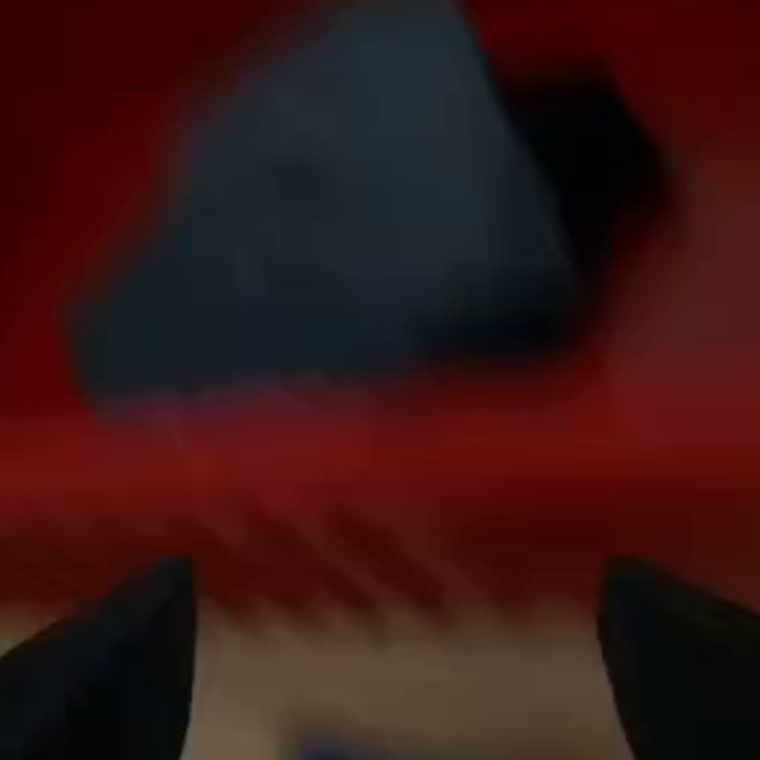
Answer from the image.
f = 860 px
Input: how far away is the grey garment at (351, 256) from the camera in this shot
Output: 15.2 inches.
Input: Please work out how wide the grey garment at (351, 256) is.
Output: 10.1 inches.
